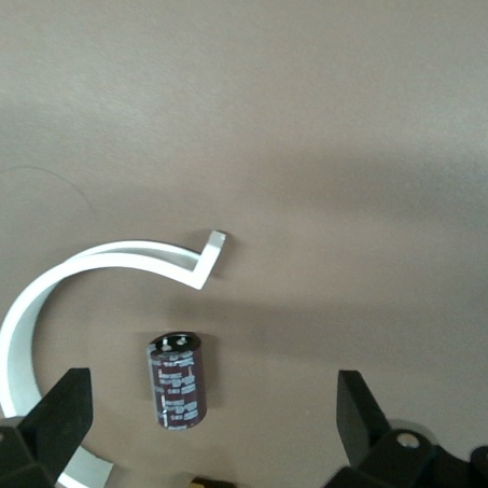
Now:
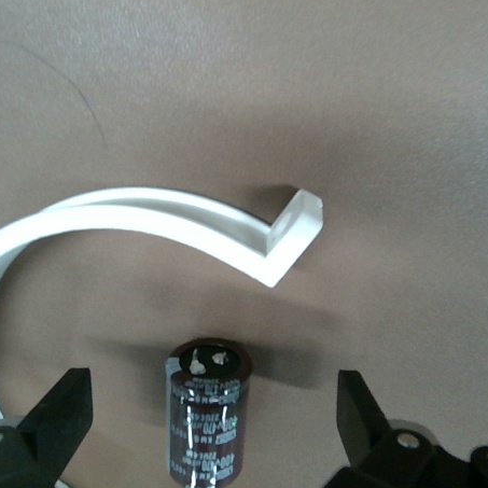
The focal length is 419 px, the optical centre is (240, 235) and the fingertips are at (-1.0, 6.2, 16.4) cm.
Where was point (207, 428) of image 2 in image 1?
[175, 383]
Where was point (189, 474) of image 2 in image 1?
[168, 418]
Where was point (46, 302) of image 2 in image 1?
[70, 321]
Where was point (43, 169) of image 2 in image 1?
[61, 238]
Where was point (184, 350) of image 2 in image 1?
[159, 339]
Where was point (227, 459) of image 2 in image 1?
[192, 404]
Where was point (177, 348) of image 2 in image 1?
[155, 339]
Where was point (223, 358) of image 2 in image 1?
[183, 341]
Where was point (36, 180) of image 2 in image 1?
[57, 245]
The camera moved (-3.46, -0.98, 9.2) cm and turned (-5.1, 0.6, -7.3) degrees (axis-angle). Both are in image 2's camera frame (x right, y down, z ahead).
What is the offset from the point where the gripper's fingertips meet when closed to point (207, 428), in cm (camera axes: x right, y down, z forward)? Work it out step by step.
Same point in image 1: (175, 383)
Lens distortion: small
Corrected for the turn = (175, 383) rotated by (5.1, -0.6, 7.3) degrees = (157, 333)
Parallax in y = 333 − 428 = -95 px
Pixels from centre = 333 − 235 = 98 px
Depth = (focal length × move down − pixels from centre × move ahead) ÷ parallax = (419 × (-0.98) − 98 × 9.2) ÷ (-95) = (-410.62 − 901.6) ÷ (-95) = -1312.22 ÷ (-95) = 13.8 cm
Right of the camera = (x − centre x) × depth ÷ focal length = (207 − 240) × 13.8 ÷ 419 = -1.1 cm
Down from the camera = (y − centre y) × depth ÷ focal length = (428 − 235) × 13.8 ÷ 419 = 6.4 cm
From the fingertips = (right, down, depth) − fingertips = (-1.1, 6.4, 13.8) − (-1.0, 6.2, 16.4) = (-0.1, 0.2, -2.6) cm
Between the fingers? maybe
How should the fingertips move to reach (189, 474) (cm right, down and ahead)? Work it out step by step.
Same point in image 1: (168, 418)
Lens distortion: small
Corrected for the turn = (168, 418) rotated by (5.1, -0.6, 7.3) degrees = (146, 365)
Parallax in y = 365 − 474 = -109 px
Pixels from centre = 365 − 235 = 130 px
Depth = (focal length × move down − pixels from centre × move ahead) ÷ parallax = (419 × (-0.98) − 130 × 9.2) ÷ (-109) = (-410.62 − 1196) ÷ (-109) = -1606.62 ÷ (-109) = 14.7 cm
Right of the camera = (x − centre x) × depth ÷ focal length = (189 − 240) × 14.7 ÷ 419 = -1.8 cm
Down from the camera = (y − centre y) × depth ÷ focal length = (474 − 235) × 14.7 ÷ 419 = 8.4 cm
From the fingertips = (right, down, depth) − fingertips = (-1.8, 8.4, 14.7) − (-1.0, 6.2, 16.4) = (-0.8, 2.2, -1.7) cm
Between the fingers? no
